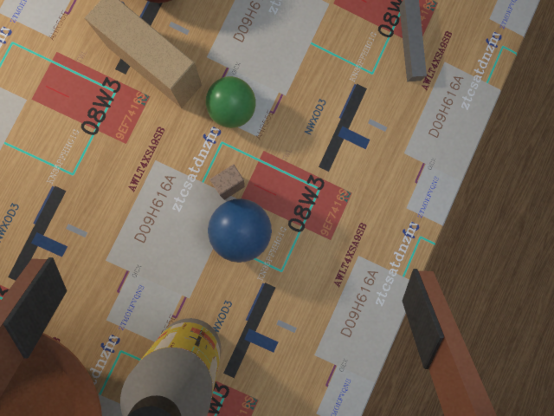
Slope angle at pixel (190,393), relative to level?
61°.
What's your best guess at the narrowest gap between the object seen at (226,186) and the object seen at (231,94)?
0.037 m.
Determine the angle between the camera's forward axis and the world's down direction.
5°.
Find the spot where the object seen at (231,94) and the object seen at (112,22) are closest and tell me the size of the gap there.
0.014 m.
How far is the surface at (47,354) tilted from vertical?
43°.
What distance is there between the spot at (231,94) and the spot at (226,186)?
0.077 m.
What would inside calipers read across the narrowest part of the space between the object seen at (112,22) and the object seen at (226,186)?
0.076 m.
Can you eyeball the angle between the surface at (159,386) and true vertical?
29°.
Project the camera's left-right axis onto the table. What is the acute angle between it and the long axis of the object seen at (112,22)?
39°.
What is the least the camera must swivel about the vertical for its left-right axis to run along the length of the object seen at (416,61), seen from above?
85°.
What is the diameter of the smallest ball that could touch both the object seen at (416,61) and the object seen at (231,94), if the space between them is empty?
0.147 m.
